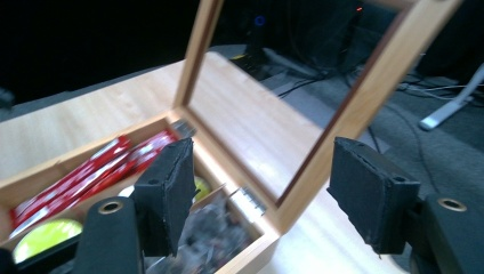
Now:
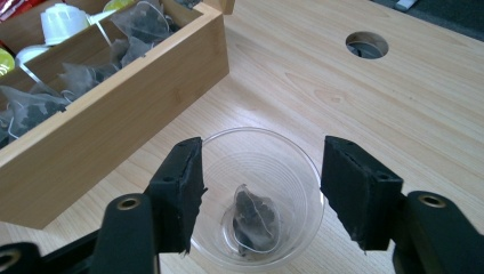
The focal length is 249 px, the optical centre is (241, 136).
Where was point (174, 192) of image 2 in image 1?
on the gripper
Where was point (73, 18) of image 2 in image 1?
hidden
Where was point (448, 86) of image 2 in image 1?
out of view
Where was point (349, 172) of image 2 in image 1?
on the gripper
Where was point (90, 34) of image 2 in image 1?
hidden
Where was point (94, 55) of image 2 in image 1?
hidden
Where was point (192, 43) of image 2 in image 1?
[248, 265]
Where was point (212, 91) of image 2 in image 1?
out of view
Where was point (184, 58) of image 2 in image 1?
out of view
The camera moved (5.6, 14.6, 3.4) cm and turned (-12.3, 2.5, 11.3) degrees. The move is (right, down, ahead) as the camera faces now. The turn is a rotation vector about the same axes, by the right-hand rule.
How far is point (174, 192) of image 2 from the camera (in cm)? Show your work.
Match in image 1: it moves with the camera, so can't triangulate
Depth by eye ~ 7.0 cm
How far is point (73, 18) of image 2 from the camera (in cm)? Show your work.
Match in image 1: hidden, so can't triangulate
Depth by eye ~ 23.3 cm
